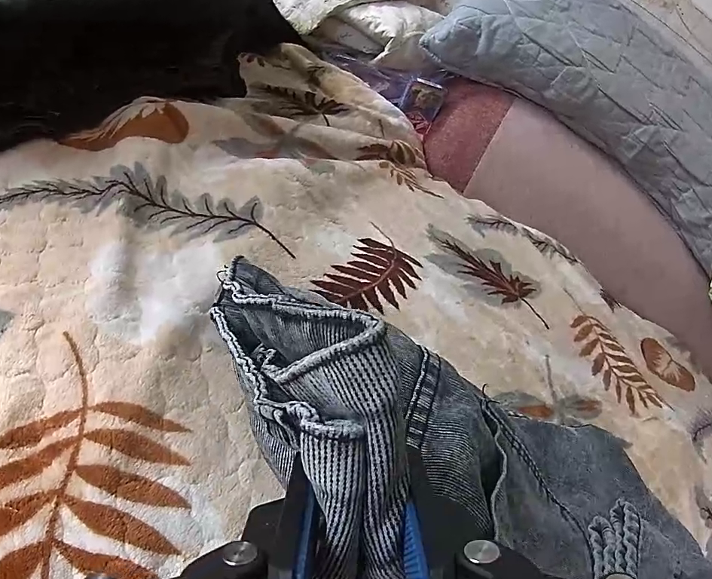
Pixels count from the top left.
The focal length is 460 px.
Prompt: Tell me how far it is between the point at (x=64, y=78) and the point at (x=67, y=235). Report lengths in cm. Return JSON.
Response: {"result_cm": 18.1}

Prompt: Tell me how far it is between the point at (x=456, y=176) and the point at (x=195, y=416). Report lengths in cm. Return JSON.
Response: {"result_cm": 60.2}

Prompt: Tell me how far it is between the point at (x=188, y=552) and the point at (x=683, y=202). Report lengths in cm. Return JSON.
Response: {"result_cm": 78.4}

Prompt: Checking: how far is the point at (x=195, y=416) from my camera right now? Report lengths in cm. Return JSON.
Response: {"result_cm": 19.6}

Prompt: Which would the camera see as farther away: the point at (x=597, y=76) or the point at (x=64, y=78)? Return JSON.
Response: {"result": "point at (x=597, y=76)"}

